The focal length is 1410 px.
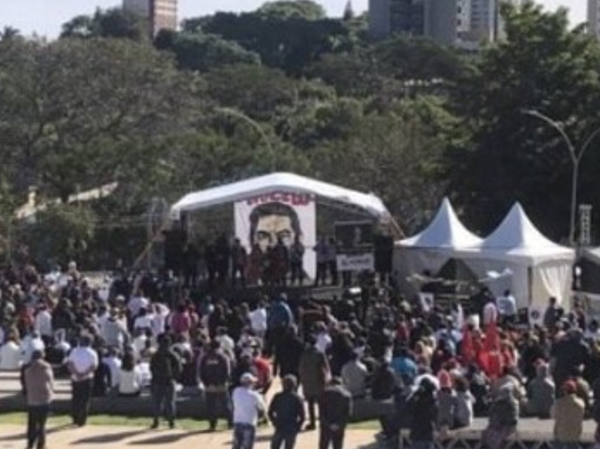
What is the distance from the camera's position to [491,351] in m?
19.8

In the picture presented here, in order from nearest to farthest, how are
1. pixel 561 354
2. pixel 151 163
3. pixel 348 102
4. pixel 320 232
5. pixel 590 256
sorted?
pixel 561 354, pixel 590 256, pixel 320 232, pixel 151 163, pixel 348 102

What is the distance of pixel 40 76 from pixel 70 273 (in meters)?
21.1

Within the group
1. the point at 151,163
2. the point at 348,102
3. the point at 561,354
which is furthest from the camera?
the point at 348,102

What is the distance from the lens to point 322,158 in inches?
1998

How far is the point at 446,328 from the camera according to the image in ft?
74.1

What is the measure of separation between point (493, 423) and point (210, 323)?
749 centimetres

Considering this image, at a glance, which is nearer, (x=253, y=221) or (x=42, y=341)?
(x=42, y=341)

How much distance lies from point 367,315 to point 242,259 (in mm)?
7034

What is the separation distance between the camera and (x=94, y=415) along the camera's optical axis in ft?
65.5

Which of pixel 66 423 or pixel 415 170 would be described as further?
pixel 415 170

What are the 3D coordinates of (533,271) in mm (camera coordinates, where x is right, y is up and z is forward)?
(4755, -969, 28710)

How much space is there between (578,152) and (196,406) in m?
25.9

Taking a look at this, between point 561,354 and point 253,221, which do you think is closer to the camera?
point 561,354

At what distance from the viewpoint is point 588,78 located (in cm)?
4431

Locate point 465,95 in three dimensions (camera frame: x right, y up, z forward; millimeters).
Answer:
(5345, 4148, 45395)

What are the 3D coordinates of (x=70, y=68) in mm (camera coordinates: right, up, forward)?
(-8252, 5615, 50561)

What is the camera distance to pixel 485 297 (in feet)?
91.4

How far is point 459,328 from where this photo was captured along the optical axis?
2277 centimetres

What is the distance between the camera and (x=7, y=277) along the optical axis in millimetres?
30361

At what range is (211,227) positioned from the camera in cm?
3840

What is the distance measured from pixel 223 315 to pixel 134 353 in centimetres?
294

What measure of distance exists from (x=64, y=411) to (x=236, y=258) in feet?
41.0
